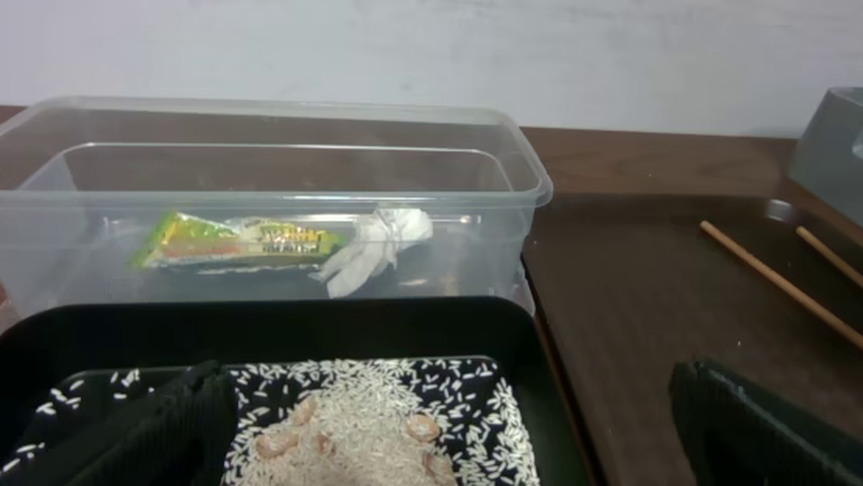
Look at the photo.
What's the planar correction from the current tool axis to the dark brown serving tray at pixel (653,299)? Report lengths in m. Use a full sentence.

The in-plane displacement from the gripper axis to the dark brown serving tray at pixel (653,299) amounts to 0.15 meters to the right and 0.15 meters down.

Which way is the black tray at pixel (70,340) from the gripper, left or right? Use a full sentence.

For alignment with the black tray at pixel (70,340), the direction of travel is left.

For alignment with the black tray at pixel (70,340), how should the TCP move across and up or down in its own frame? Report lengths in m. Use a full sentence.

The sideways and vertical offset from the gripper's axis to the black tray at pixel (70,340) is 0.20 meters to the left and 0.10 meters down.

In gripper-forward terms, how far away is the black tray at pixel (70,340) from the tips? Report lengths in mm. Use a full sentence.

Moving straight along its axis, the tool tip reaches the level of the black tray at pixel (70,340) after 132 millimeters.

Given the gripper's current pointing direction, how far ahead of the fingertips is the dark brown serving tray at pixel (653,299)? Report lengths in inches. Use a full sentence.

In the gripper's forward direction, the gap from the tips to the dark brown serving tray at pixel (653,299) measures 9 inches.

